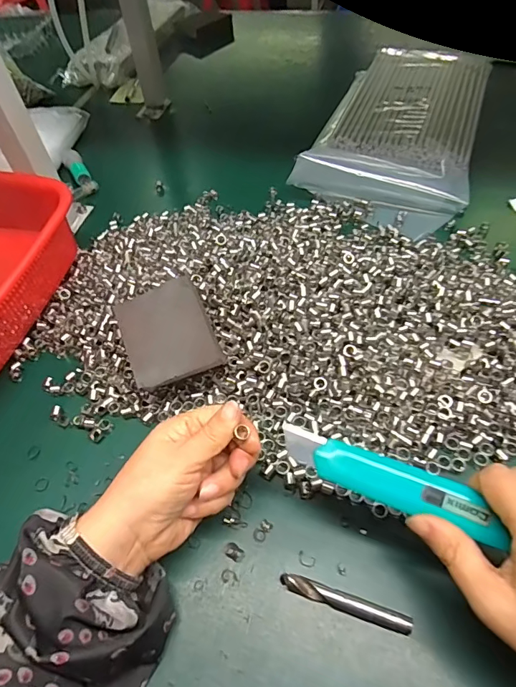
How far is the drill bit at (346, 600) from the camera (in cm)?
27.1
